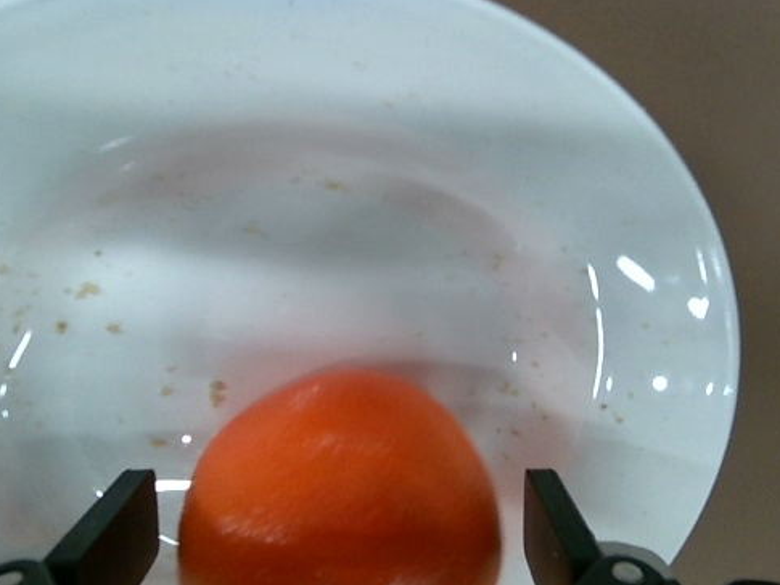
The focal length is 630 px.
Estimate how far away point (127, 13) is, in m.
0.106
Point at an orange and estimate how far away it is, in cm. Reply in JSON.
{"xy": [341, 510], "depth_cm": 13.2}
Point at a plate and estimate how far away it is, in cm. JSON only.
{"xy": [171, 184], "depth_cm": 14.0}
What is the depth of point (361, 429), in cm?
14.2
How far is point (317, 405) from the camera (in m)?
0.147
